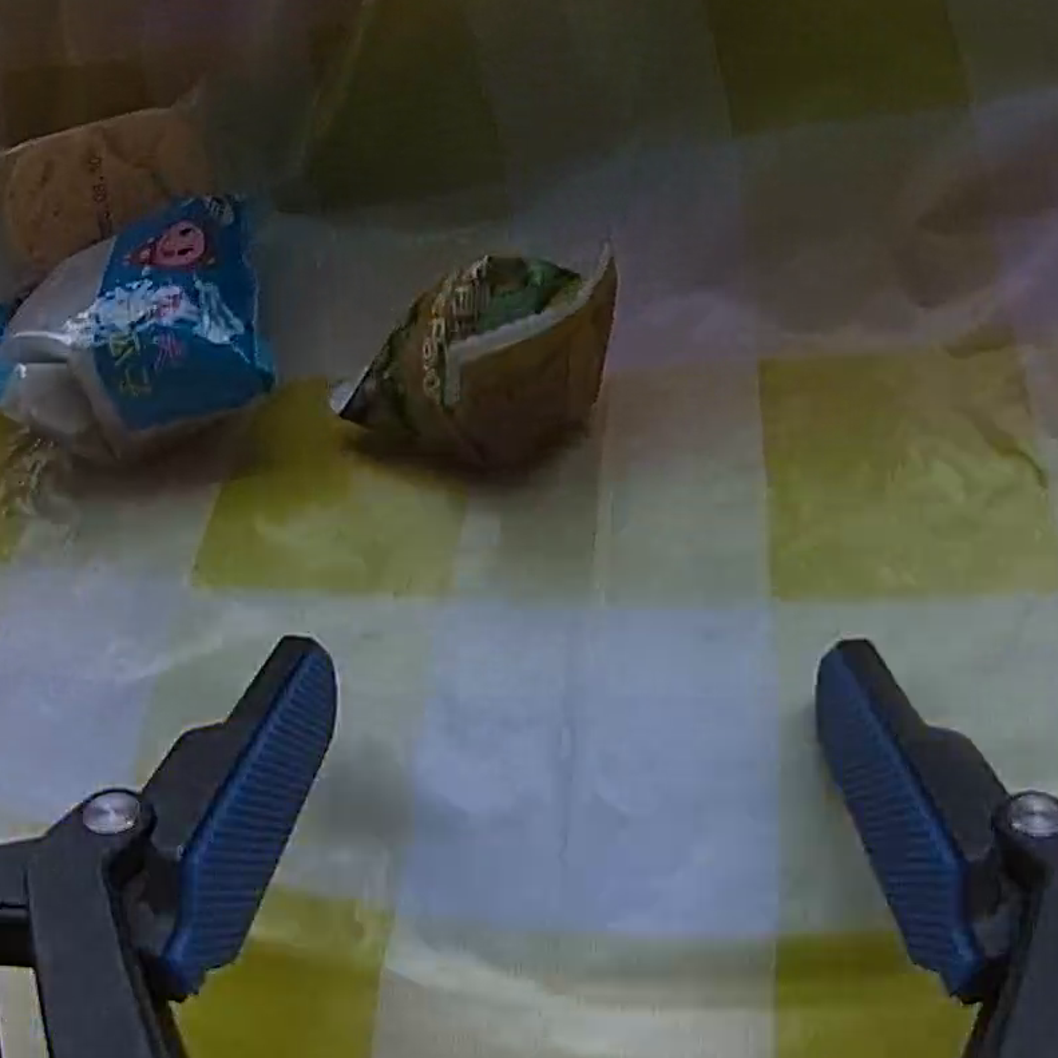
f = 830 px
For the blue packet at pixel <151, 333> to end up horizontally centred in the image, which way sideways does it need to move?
right
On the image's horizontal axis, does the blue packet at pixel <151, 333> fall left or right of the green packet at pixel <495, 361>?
left
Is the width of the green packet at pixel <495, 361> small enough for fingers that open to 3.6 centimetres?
no
